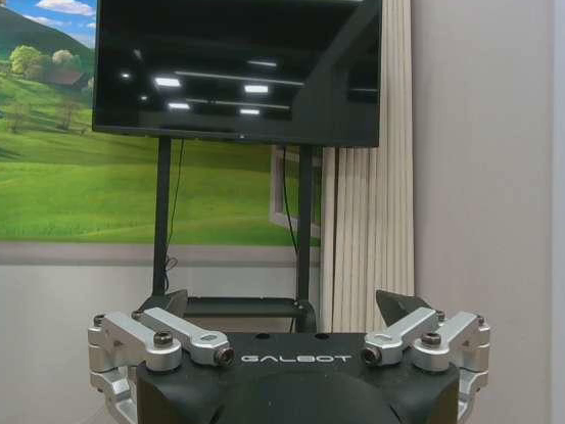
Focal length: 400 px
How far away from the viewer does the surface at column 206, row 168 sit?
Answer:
5.1 ft
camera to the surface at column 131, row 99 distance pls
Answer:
4.2 ft
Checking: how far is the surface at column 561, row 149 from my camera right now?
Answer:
3.4 ft
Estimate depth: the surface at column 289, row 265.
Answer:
5.4 ft
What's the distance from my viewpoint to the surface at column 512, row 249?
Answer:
3.9 ft
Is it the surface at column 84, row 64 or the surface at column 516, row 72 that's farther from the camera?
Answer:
the surface at column 84, row 64
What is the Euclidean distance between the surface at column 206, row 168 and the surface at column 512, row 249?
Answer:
3.5 ft
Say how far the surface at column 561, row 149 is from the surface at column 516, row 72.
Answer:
1.0 ft
